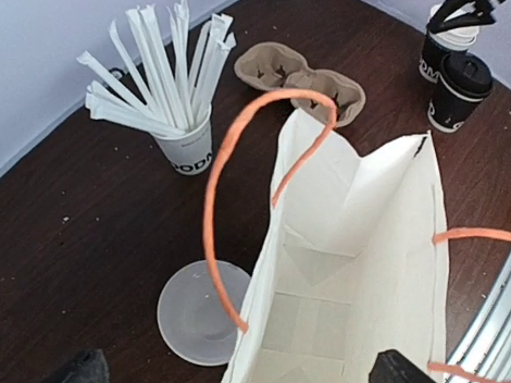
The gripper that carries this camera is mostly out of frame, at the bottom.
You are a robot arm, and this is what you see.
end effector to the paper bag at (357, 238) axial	26.3 centimeters.
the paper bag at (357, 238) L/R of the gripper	Right.
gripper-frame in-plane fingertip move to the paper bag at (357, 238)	Right: 13.0 centimeters, down: 12.7 centimeters.
